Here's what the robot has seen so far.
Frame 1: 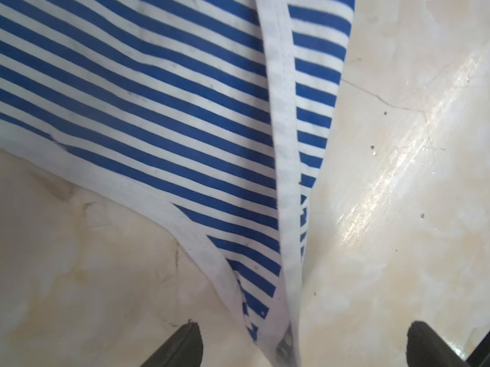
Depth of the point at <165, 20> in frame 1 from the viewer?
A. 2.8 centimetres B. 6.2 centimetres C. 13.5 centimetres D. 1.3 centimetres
C
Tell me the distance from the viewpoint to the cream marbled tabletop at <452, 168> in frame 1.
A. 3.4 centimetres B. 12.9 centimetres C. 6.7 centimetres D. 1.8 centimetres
B
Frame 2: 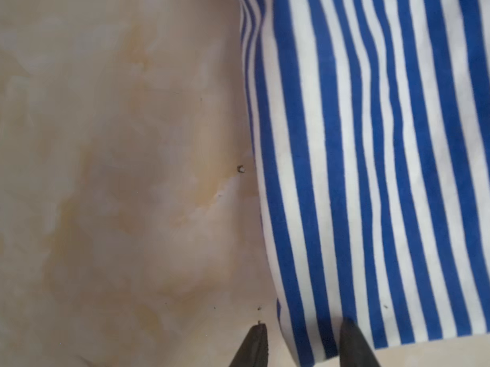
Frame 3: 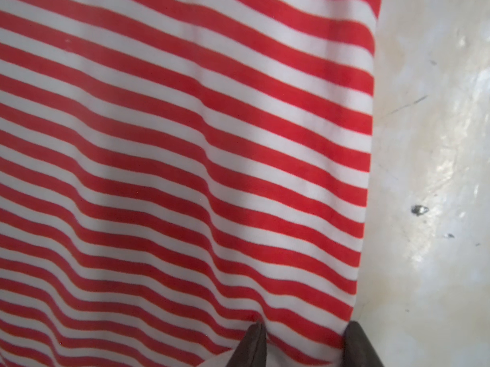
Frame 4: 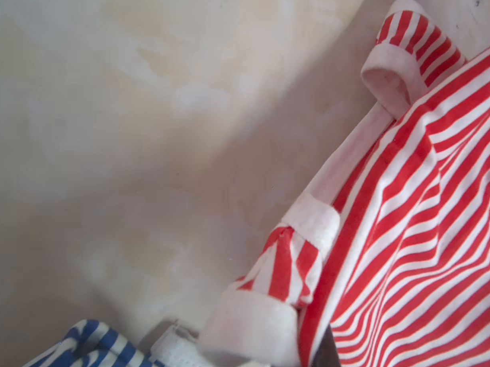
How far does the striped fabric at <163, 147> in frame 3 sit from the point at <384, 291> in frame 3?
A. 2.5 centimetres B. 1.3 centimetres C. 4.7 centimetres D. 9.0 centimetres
D
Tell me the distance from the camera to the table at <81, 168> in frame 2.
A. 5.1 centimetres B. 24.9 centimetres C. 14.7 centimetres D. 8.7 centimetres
C
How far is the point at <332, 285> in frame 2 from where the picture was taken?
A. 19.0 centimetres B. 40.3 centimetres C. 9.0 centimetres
C
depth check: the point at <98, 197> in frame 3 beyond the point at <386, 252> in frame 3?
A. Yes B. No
A
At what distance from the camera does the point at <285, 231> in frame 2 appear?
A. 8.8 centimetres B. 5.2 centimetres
A
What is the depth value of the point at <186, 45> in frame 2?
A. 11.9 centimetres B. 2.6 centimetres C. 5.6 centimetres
A
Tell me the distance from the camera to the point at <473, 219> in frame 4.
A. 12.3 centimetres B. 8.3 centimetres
A
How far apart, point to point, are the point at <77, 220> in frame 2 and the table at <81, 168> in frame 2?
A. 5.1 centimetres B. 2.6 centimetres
B
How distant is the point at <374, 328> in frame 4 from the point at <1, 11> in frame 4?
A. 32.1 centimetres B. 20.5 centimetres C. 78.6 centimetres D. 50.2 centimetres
B
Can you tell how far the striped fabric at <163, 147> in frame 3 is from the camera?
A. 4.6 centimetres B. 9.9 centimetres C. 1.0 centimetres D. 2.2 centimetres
B
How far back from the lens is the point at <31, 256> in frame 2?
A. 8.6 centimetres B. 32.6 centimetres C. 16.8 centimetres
C
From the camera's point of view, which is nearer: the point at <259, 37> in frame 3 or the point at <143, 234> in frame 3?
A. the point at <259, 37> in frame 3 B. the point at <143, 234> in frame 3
A
